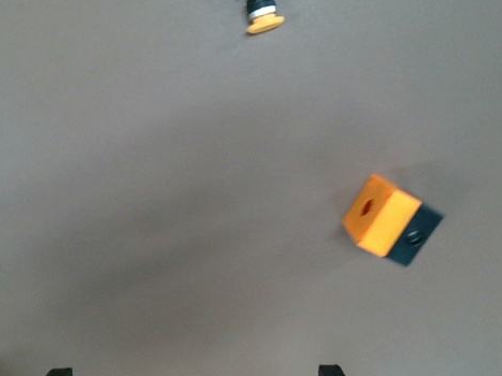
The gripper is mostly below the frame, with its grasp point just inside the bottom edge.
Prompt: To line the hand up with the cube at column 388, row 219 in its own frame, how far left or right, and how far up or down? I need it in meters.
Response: Right by 0.190 m; up by 0.030 m.

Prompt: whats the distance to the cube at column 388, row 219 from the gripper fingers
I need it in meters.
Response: 0.344 m.

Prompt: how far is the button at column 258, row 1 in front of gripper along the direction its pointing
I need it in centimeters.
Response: 27.8 cm.

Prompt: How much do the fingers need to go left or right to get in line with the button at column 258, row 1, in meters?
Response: Right by 0.048 m.

